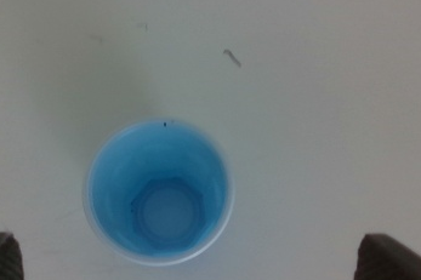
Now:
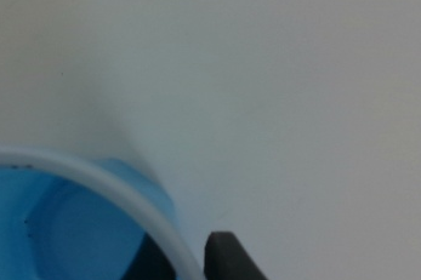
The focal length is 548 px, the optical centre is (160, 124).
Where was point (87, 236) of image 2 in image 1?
[174, 209]
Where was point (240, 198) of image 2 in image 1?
[257, 197]
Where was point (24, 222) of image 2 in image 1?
[142, 196]
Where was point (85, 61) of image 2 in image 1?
[187, 120]
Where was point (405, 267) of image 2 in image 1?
[339, 242]
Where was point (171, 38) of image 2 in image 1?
[231, 116]
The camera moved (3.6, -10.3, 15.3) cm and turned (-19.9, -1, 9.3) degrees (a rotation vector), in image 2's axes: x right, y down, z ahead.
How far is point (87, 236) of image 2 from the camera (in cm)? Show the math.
In image 1: (174, 209)
Lens distortion: small
With the camera's turn undone = (174, 209) rotated by (19.9, 1, -9.3) degrees = (182, 13)
Parallax in y = 13 - 236 = -223 px
Pixels from centre = 13 - 124 = -111 px
Depth = (focal length * move down - pixels from centre * move ahead) / parallax = (548 * (-10.3) - (-111) * 15.3) / (-223) = (-5644.4 - (-1698.3)) / (-223) = -3946.1 / (-223) = 17.7 cm
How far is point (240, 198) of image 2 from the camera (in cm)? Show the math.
In image 1: (257, 197)
Lens distortion: small
With the camera's turn undone = (257, 197) rotated by (19.9, 1, -9.3) degrees = (264, -13)
Parallax in y = -13 - 198 = -211 px
Pixels from centre = -13 - 124 = -137 px
Depth = (focal length * move down - pixels from centre * move ahead) / parallax = (548 * (-10.3) - (-137) * 15.3) / (-211) = (-5644.4 - (-2096.1)) / (-211) = -3548.3 / (-211) = 16.8 cm
